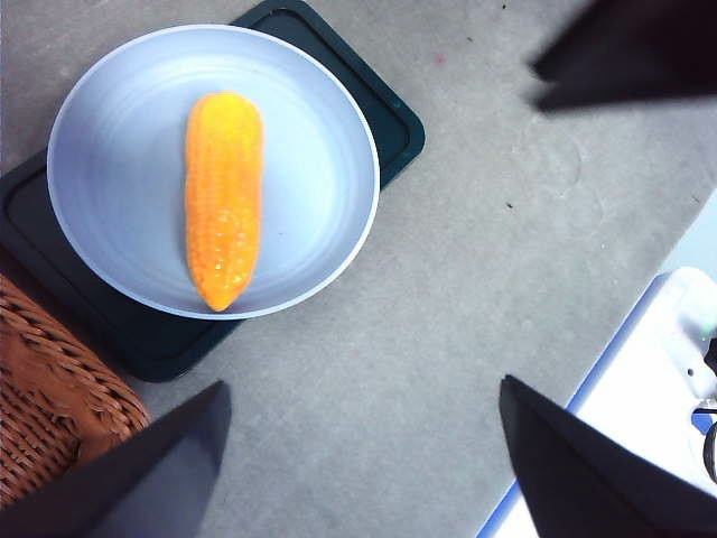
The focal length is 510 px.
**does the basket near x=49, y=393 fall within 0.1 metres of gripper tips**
No

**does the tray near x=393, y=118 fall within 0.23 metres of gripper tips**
No

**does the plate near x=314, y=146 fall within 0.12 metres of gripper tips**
No

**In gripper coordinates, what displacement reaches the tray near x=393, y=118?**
Right: 0.020 metres; up: 0.043 metres; forward: 0.305 metres

